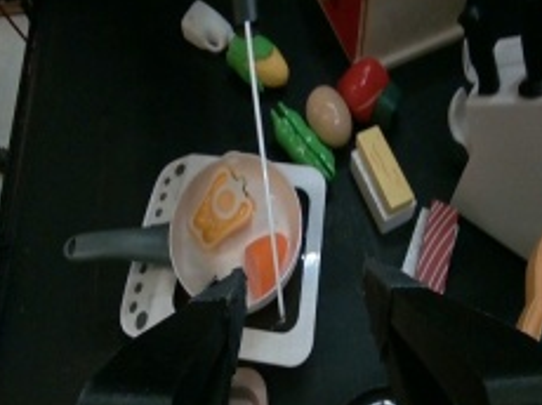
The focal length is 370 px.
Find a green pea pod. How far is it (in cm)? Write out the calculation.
Position in the image: (293, 135)
Opposite edges: (274, 111), (331, 178)
Size in pixels = sqrt((331 - 274)^2 + (178 - 111)^2) = 88 px
Actual size ≈ 9.5 cm
Depth = focal length * actual size / size in pixels = 370 * 9.5 / 88 = 39.9 cm
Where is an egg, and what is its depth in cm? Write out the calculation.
Position in the image: (326, 114)
Opposite edges: (307, 116), (349, 116)
Size in pixels = 349 - 307 = 42 px
Actual size ≈ 4.8 cm
Depth = focal length * actual size / size in pixels = 370 * 4.8 / 42 = 42.3 cm
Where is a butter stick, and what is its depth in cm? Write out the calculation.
Position in the image: (394, 191)
Opposite edges: (370, 175), (397, 162)
Size in pixels = sqrt((397 - 370)^2 + (175 - 162)^2) = 30 px
Actual size ≈ 3.2 cm
Depth = focal length * actual size / size in pixels = 370 * 3.2 / 30 = 39.5 cm
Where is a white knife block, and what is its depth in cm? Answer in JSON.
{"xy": [521, 173], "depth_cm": 30.5}
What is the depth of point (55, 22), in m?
0.620
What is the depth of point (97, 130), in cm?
49.1
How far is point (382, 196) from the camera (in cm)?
37.1
